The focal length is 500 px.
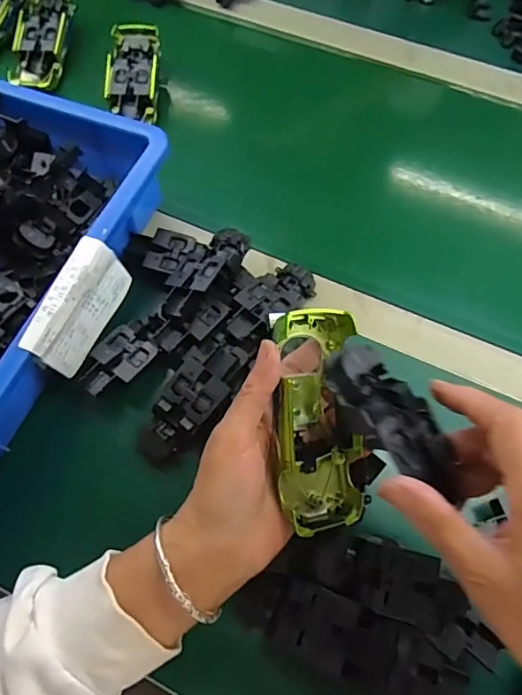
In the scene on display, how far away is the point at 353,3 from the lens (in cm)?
67.5

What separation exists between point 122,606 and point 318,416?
16.1 cm

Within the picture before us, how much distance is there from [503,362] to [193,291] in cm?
26.7

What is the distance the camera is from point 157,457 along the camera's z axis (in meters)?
0.393

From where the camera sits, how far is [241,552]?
277 millimetres

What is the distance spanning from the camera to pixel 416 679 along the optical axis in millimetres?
318

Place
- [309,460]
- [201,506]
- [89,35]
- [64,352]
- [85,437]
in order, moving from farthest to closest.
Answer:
[89,35] > [85,437] > [64,352] > [309,460] > [201,506]

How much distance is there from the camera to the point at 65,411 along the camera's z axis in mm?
425

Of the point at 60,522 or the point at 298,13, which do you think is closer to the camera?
the point at 60,522

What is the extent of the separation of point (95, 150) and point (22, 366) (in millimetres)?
236

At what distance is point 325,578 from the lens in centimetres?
33.7

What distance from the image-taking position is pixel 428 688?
1.037 ft

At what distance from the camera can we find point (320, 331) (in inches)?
12.70

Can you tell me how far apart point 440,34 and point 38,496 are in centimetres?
71.6

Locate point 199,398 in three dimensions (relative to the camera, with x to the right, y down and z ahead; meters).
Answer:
(-0.048, 0.040, 0.390)

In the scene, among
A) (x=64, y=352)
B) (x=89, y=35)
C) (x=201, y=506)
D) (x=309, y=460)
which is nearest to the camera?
(x=201, y=506)

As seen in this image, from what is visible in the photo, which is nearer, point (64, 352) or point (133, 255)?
point (64, 352)

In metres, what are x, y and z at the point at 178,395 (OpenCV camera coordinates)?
(-0.065, 0.038, 0.392)

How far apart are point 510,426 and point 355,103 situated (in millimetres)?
769

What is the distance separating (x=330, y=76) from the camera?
790mm

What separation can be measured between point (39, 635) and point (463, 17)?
76.9cm

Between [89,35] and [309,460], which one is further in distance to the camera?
[89,35]

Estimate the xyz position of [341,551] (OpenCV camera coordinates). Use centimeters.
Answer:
(5.5, 13.9, 34.1)
